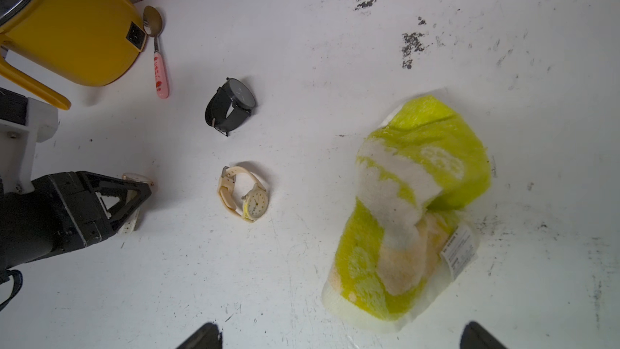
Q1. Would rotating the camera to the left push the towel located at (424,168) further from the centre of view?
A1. Yes.

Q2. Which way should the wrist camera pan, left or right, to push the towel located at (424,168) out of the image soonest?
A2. Left.

